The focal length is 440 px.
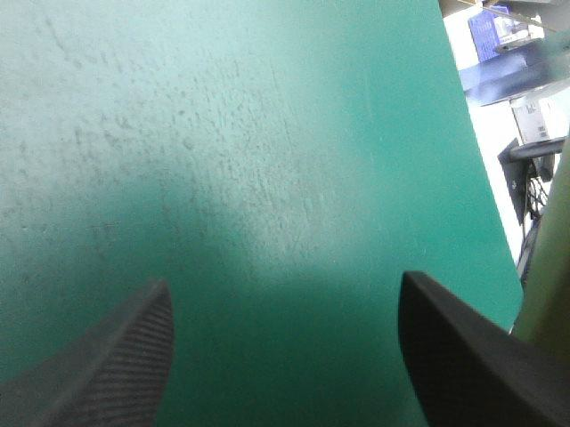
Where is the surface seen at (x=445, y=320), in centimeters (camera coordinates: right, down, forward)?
(3.3, 2.6, 9.0)

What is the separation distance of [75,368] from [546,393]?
0.245ft

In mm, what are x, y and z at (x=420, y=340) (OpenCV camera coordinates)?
(33, 35, 104)

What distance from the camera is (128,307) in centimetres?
9.9

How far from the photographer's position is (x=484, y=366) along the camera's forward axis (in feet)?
0.246

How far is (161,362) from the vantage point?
4.28 inches

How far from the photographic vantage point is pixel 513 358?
0.250 feet

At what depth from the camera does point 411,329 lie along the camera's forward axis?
0.356ft

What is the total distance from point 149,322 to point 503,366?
0.071 m

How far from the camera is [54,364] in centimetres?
7.8

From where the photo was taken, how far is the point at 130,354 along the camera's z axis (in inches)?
3.54

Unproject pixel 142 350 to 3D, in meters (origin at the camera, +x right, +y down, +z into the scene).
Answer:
(-0.030, 0.035, 0.097)

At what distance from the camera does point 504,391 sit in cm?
6.8

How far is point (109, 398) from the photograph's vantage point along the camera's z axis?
0.080 meters
